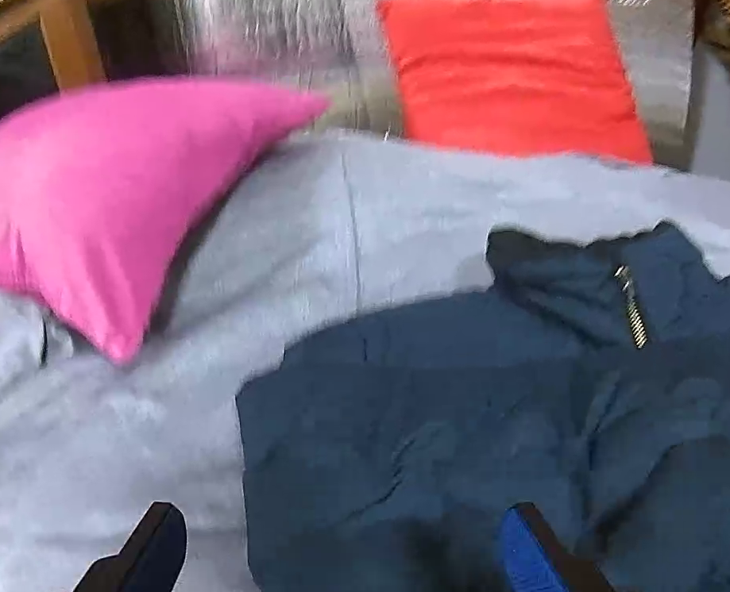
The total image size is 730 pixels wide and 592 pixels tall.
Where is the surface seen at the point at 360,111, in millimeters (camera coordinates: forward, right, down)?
(880, -6, -352)

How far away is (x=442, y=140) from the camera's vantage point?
2.208 ft

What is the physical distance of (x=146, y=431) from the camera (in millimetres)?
287

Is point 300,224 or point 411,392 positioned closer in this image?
point 411,392

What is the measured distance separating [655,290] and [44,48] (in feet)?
2.791

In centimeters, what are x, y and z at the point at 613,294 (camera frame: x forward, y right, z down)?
(28.2, 15.7, -0.6)

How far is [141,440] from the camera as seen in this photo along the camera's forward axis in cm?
28.0

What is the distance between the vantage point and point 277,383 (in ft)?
0.863

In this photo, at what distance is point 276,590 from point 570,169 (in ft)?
1.880

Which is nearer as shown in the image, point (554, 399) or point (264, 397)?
point (554, 399)

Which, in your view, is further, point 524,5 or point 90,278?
point 524,5

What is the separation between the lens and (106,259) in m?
0.320

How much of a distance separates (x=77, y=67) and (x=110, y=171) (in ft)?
1.464

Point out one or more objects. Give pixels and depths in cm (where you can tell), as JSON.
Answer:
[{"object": "pink cushion", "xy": [100, 194], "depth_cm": 32.9}, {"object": "grey blanket", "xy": [39, 455], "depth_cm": 28.1}, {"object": "navy blue jacket", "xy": [579, 440]}, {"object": "red cushion", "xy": [507, 65], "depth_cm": 68.2}]

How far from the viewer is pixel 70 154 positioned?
0.338 meters

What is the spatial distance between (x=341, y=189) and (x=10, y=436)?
377 millimetres

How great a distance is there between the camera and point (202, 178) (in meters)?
0.400

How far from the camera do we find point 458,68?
69.7 cm
